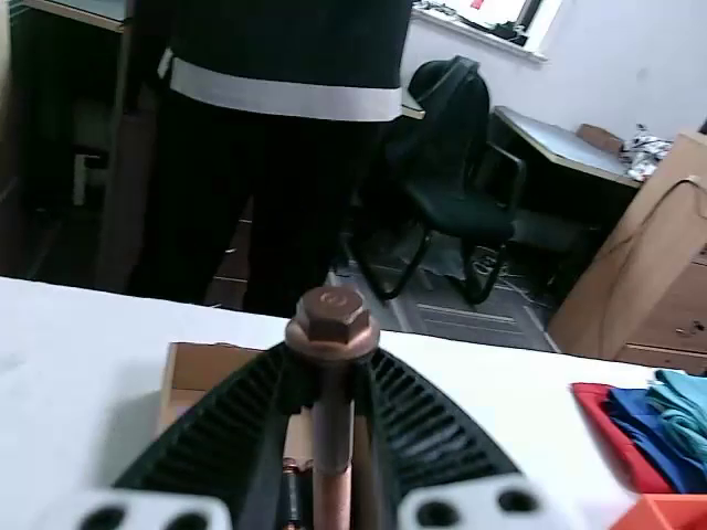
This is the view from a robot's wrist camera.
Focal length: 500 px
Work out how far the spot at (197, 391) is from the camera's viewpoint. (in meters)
approximately 0.398 meters
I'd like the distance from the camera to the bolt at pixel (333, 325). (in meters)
approximately 0.114 meters
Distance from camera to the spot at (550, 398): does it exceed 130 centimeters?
no
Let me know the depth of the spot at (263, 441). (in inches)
approximately 3.6 inches
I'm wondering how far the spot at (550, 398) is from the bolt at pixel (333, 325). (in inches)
approximately 20.1 inches
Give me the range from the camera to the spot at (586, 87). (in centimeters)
approximately 223.9 centimeters
